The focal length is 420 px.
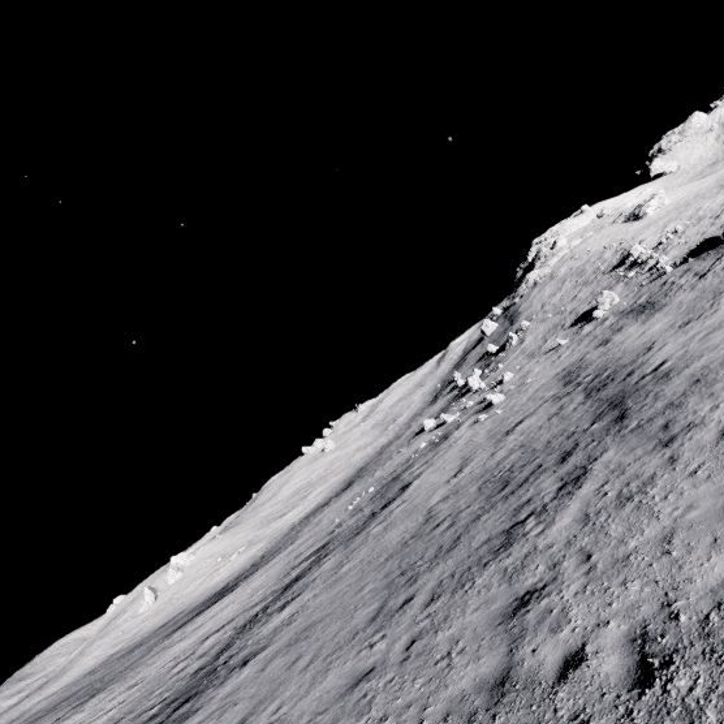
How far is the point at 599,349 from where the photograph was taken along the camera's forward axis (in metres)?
24.4

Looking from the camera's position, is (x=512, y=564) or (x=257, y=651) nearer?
(x=512, y=564)

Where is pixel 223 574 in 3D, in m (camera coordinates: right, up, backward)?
(-18.10, -27.61, -55.17)

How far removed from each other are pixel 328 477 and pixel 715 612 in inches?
3028

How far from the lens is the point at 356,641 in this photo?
1103 centimetres

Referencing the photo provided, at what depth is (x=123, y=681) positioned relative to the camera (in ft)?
87.6

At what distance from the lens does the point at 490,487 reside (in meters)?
15.1

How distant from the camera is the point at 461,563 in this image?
11.1 m

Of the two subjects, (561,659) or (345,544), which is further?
(345,544)

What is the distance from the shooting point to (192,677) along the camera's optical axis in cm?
1796

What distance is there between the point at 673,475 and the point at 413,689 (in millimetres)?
6358

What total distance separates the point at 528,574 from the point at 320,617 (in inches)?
338

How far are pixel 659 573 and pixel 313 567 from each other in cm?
1893

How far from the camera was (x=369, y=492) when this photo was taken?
111 ft

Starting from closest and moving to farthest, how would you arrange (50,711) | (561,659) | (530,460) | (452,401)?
(561,659), (530,460), (50,711), (452,401)

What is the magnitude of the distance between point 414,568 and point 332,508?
101 ft

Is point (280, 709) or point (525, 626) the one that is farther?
point (280, 709)

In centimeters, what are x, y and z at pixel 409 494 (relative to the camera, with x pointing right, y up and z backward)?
(255, -715, -2307)

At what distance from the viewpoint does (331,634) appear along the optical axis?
1248 centimetres

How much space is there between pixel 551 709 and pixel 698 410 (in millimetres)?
7902

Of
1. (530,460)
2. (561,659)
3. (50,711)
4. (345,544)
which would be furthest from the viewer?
(50,711)

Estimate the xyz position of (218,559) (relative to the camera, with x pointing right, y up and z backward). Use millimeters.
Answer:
(-20975, -28576, -61504)

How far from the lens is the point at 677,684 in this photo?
4.82 metres
